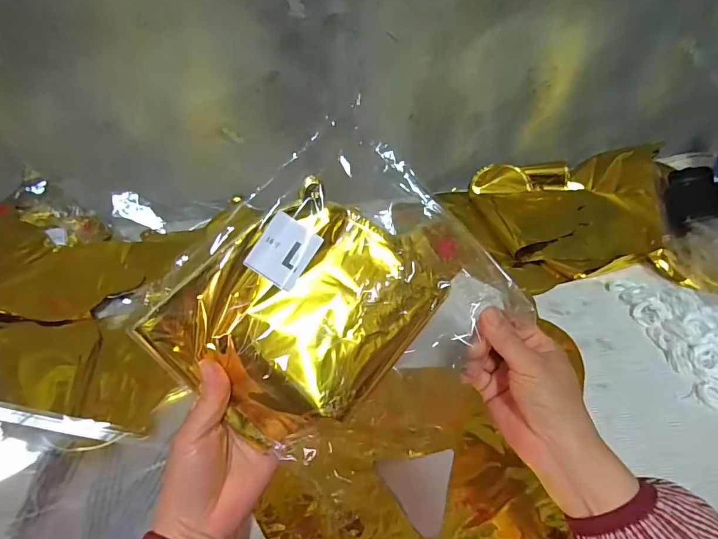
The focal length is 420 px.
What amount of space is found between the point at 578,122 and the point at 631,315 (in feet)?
1.01

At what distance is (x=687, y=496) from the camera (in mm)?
275

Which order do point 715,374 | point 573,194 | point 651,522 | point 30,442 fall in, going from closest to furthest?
point 651,522 → point 30,442 → point 715,374 → point 573,194

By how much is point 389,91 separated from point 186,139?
0.932 feet

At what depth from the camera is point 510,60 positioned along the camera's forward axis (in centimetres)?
55.4

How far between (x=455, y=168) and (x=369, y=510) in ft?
1.61

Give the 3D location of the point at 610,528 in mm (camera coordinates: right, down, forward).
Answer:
(160, 165, 268)

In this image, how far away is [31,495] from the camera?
0.36 meters

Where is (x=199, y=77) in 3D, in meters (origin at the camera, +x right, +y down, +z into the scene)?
(-0.201, -0.242, 0.527)

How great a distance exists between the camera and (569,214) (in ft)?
2.03

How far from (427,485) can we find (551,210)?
44.0 cm

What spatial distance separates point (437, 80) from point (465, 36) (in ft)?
0.19

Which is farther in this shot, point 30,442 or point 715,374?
point 715,374

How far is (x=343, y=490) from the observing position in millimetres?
369

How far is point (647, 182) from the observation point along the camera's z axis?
0.58m

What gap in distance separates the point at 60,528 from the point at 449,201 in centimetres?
60.4

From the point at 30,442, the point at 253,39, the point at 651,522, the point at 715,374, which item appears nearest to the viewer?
the point at 651,522

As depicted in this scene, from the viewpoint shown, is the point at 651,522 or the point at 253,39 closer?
the point at 651,522

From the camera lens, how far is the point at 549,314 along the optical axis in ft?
1.64

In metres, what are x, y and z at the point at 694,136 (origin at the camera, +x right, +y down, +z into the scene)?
(0.542, -0.215, 0.684)

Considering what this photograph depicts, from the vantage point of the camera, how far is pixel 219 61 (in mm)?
516

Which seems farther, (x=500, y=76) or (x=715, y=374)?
(x=500, y=76)

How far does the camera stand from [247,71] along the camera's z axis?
20.64 inches
